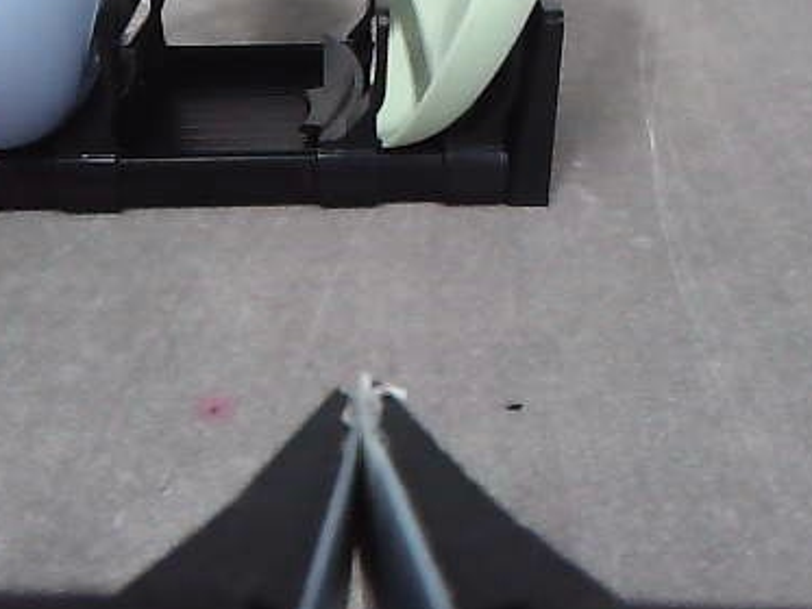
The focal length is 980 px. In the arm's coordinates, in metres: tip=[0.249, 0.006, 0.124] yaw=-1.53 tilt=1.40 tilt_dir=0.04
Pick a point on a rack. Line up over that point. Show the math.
Rack: at (94, 135)
Where the gripper would land: below the image
Gap right in the image: about -0.104 m
Gap up in the image: about 0.234 m
Image right, in the arm's axes = (cos(yaw), sin(yaw)) = (cos(-1.53), sin(-1.53)) = (0.041, -0.999)
Image up, in the arm's axes = (-sin(yaw), cos(yaw)) = (0.999, 0.041)
Move = gap right * image right + gap up * image up = -0.104 * (0.041, -0.999) + 0.234 * (0.999, 0.041) = (0.230, 0.113) m
Goal = tip + move = (0.249, 0.006) + (0.230, 0.113) = (0.479, 0.119) m
Length of the move = sqrt(0.230^2 + 0.113^2) = 0.256 m
Lined up before moving (within 0.02 m)? 0.256 >= 0.02, so no
